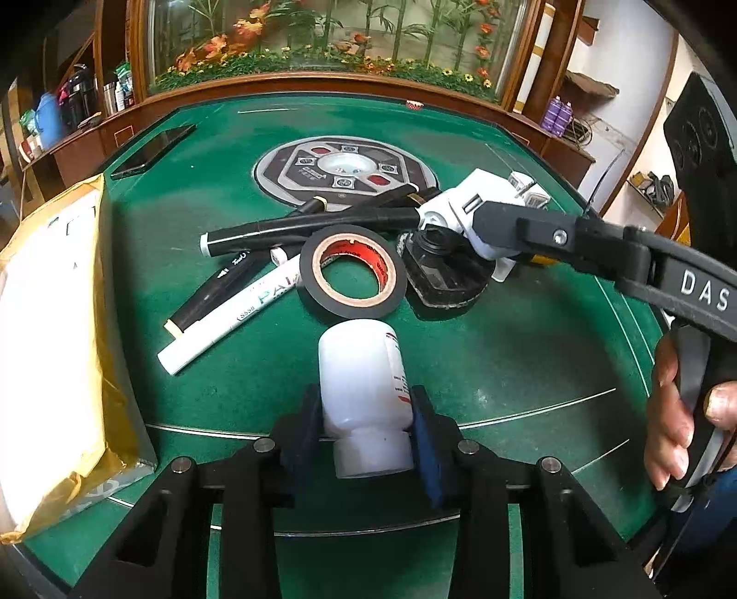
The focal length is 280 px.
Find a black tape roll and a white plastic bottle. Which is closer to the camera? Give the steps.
Black tape roll: at (352, 272), depth ≈ 17.7 cm
White plastic bottle: at (361, 381), depth ≈ 10.0 cm
Depths: 10.0 < 17.7
Closer: white plastic bottle
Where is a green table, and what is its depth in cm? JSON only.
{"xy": [507, 360], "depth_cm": 15.5}
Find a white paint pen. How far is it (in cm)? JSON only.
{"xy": [229, 319], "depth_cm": 13.3}
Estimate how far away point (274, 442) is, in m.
0.075
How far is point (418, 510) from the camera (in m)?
0.103
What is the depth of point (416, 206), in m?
0.205
